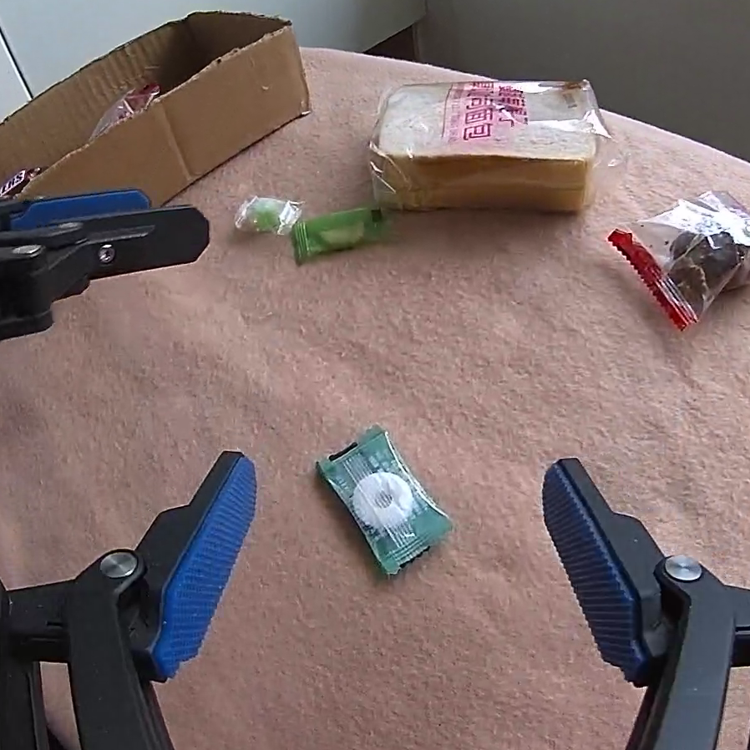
Input: Assess: is the green snack packet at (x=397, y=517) too wide for a finger spread of 1cm?
Output: Yes
Input: Which way sideways should the cardboard box at (x=230, y=72) move so that it sits halfway across the photo horizontally?
Output: Right
Input: To reach where the green snack packet sits, must the cardboard box at (x=230, y=72) move closer to the camera or farther from the camera?
Output: Closer
Input: quick one: does the bagged sandwich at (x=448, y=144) move right or left to get to the cardboard box at (x=230, y=72)?
Output: Left
Input: Which direction, right or left, gets the cardboard box at (x=230, y=72) over to the green snack packet?
Output: Right
